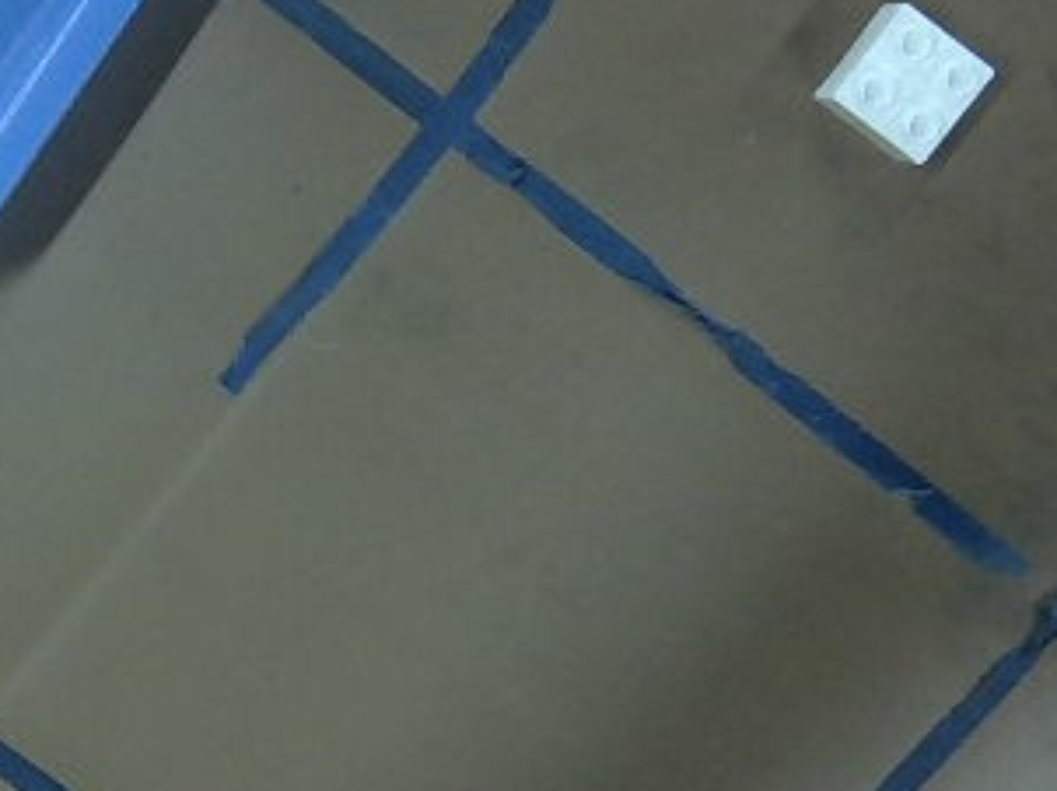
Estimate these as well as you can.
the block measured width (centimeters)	3.5
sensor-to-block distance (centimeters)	44.2
